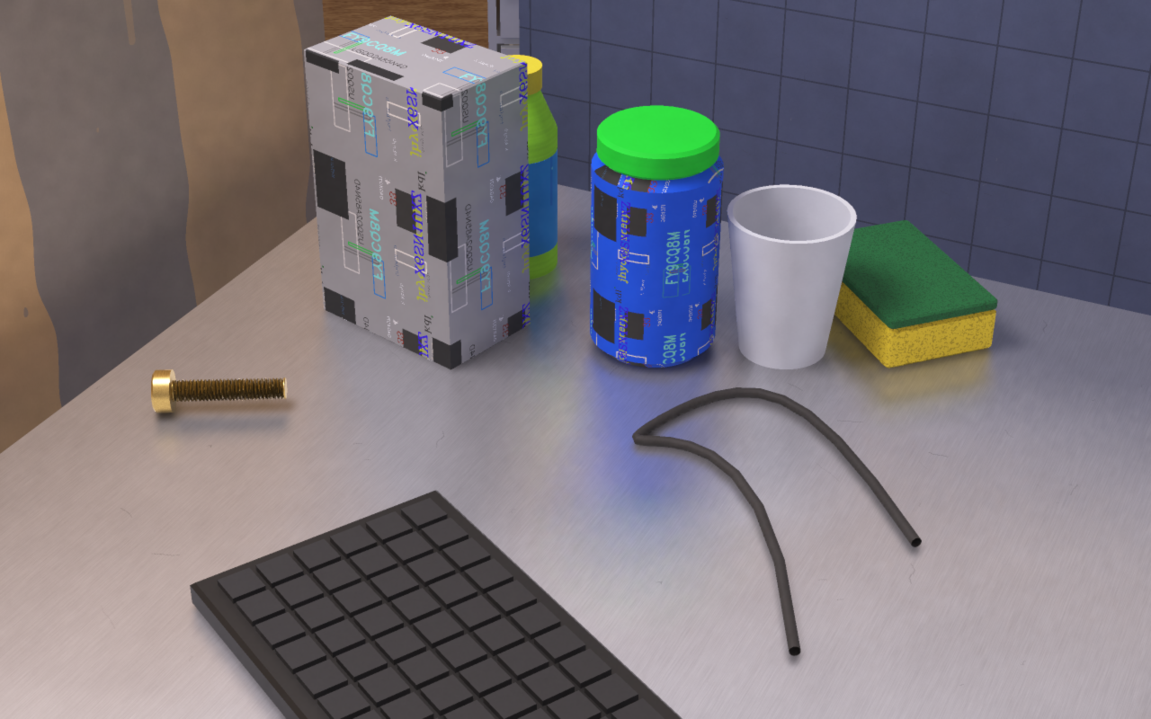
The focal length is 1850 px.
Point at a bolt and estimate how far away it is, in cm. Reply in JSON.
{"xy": [209, 390], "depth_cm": 97.2}
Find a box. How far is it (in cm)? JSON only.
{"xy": [421, 187], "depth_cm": 96.8}
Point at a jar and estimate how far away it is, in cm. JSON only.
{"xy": [655, 235], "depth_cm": 96.9}
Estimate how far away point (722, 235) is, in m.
1.151
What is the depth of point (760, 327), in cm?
100.5
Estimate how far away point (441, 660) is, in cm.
79.0
